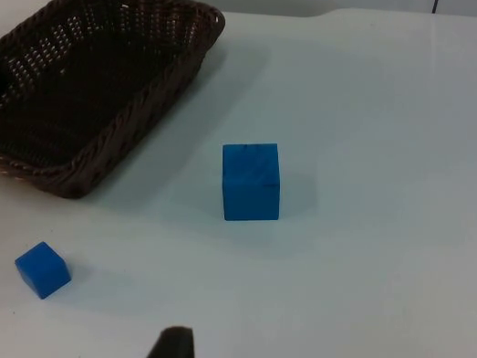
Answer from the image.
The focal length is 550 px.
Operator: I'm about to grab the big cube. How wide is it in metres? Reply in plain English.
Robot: Around 0.048 m, I'd say.
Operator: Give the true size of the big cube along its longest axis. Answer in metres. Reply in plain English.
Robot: It comes to about 0.068 m.
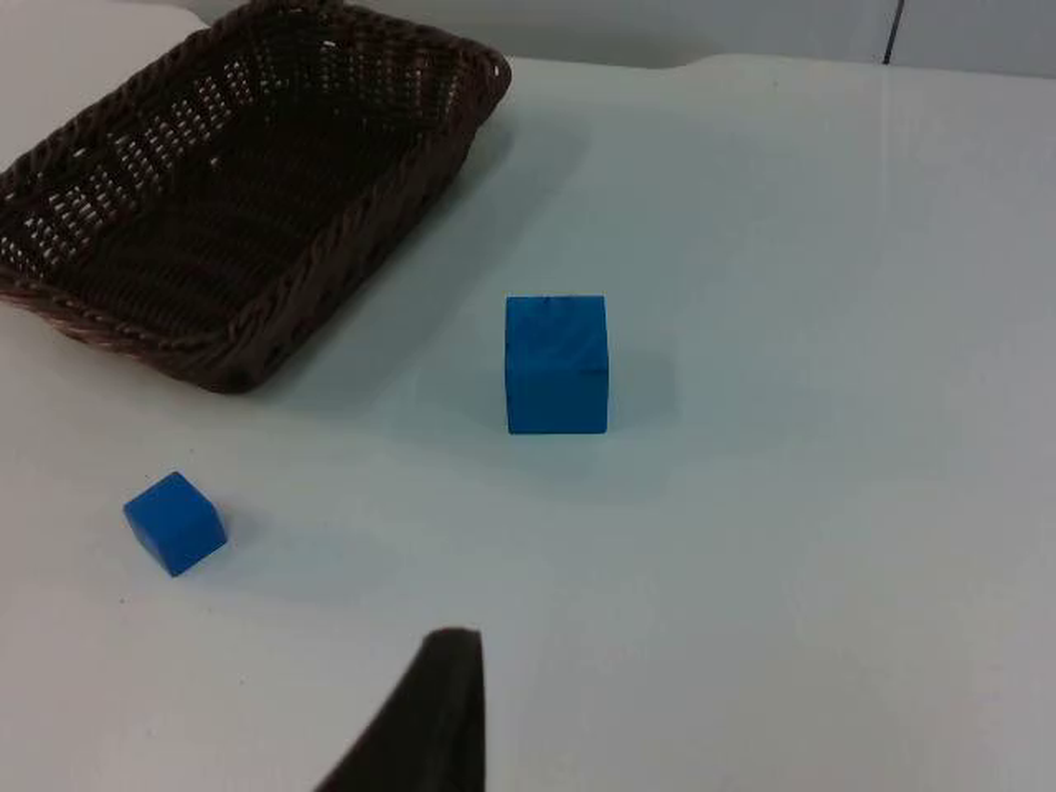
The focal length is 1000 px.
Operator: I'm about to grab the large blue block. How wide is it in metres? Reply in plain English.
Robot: Around 0.048 m, I'd say.
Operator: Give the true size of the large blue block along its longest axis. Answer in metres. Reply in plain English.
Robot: It comes to about 0.068 m.
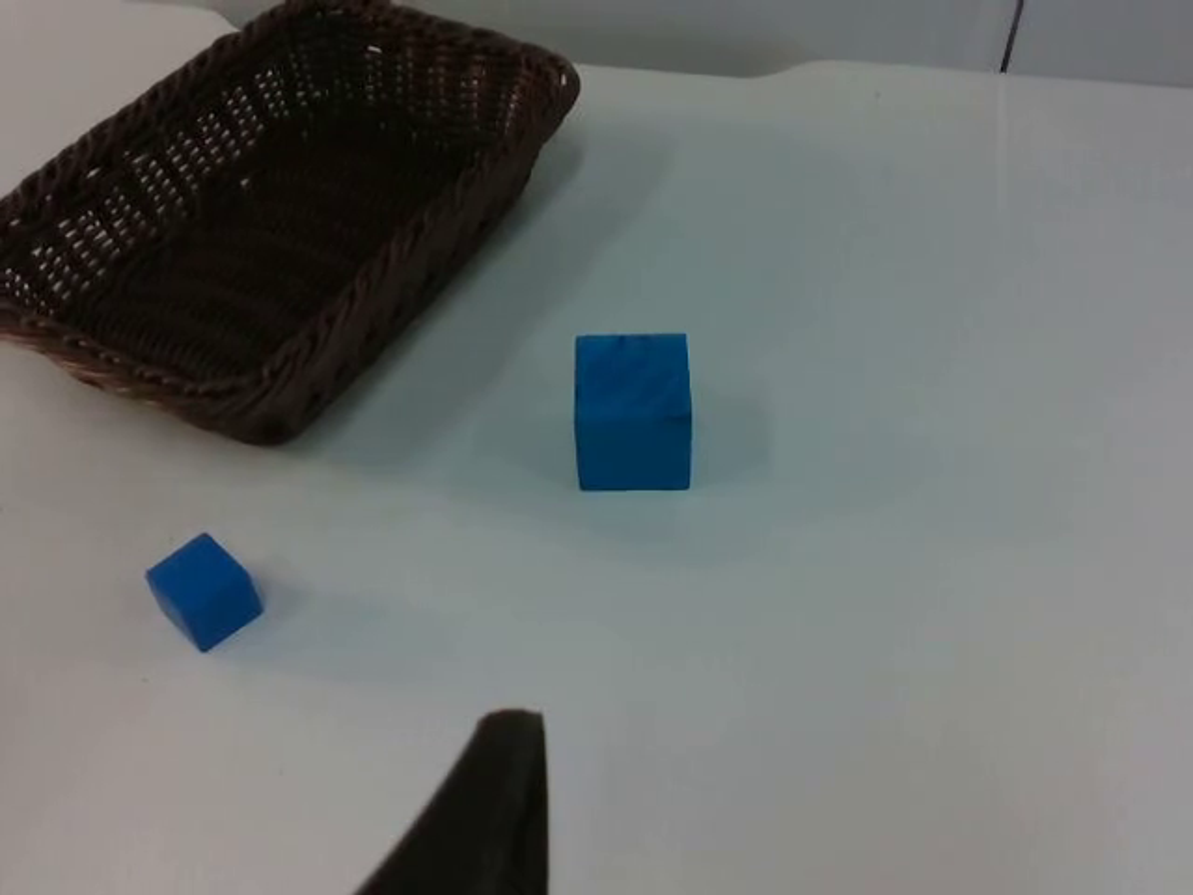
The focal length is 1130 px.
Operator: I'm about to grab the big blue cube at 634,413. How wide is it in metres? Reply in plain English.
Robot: Around 0.049 m, I'd say.
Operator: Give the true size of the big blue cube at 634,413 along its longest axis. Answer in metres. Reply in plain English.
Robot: It comes to about 0.068 m.
